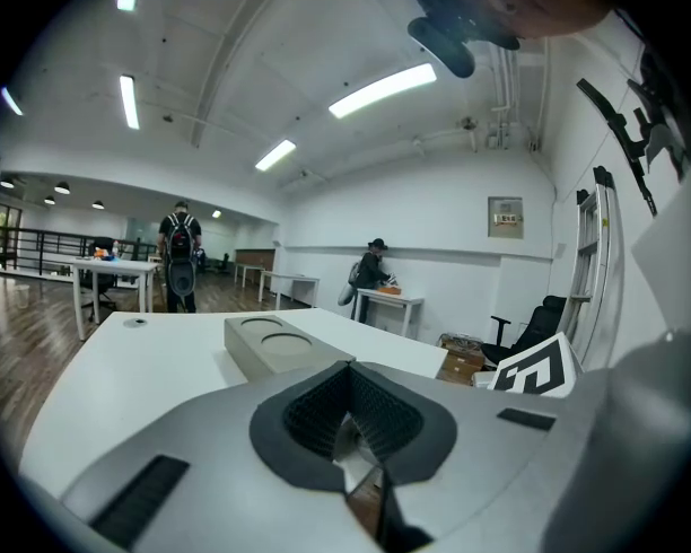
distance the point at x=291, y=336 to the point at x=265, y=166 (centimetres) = 357
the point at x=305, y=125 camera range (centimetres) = 229
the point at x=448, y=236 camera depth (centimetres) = 207
